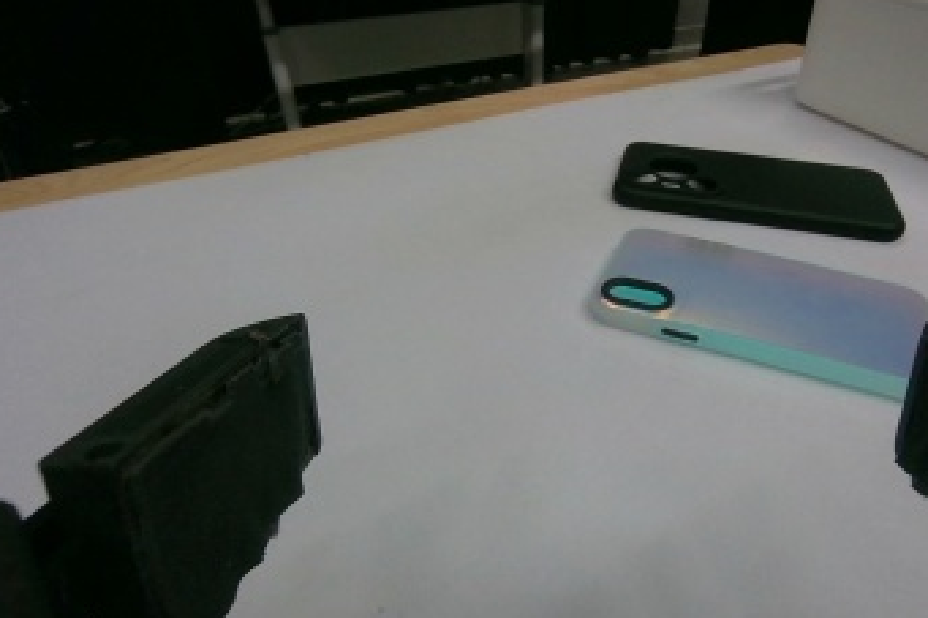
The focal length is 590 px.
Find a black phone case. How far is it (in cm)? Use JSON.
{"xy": [809, 197], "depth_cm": 34.5}
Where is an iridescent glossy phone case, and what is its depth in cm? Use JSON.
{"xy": [825, 325], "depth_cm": 26.5}
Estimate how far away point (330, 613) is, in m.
0.17
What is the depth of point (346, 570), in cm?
17.5
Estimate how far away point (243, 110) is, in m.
1.66
